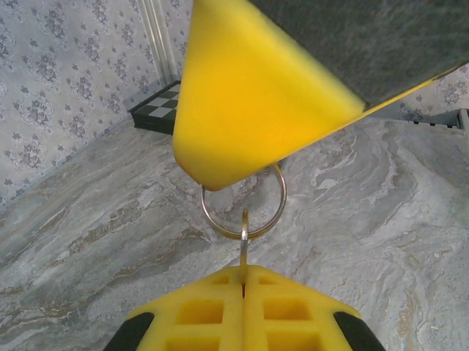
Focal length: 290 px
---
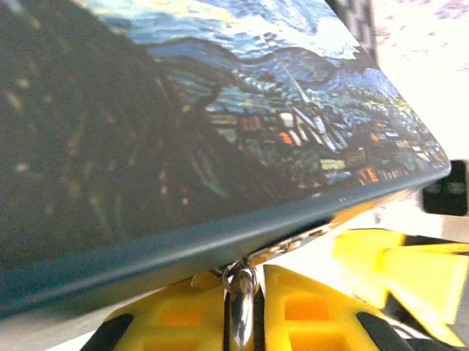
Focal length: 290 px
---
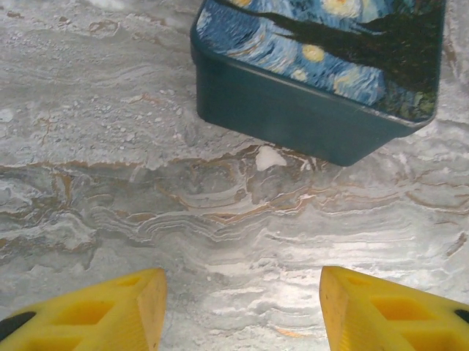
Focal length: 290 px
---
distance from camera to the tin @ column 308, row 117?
The camera is 15.9cm from the tin @ column 308, row 117.
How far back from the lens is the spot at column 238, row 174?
Somewhere near 19.8cm.
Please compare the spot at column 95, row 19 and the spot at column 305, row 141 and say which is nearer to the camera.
The closer one is the spot at column 305, row 141.
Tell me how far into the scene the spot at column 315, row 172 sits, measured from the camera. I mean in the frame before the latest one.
7.1cm.
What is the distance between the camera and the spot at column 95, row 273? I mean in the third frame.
The camera is 16.9cm from the spot at column 95, row 273.
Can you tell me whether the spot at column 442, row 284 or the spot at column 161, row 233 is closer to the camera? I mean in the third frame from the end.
I'd say the spot at column 442, row 284.
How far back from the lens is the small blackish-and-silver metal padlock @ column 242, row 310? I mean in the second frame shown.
Roughly 5.8cm from the viewpoint.
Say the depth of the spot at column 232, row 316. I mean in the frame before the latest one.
5.9cm, roughly.
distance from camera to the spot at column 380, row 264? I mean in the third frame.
Looks like 19.4cm.
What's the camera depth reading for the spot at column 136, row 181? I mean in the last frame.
It's 18.7cm away.
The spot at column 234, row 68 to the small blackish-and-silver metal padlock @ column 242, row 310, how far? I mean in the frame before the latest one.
Roughly 5.8cm.
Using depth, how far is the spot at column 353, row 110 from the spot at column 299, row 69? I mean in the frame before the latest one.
That's roughly 2.3cm.
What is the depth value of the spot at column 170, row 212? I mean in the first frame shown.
Around 44.0cm.
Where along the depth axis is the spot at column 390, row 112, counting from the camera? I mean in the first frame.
Somewhere near 59.4cm.
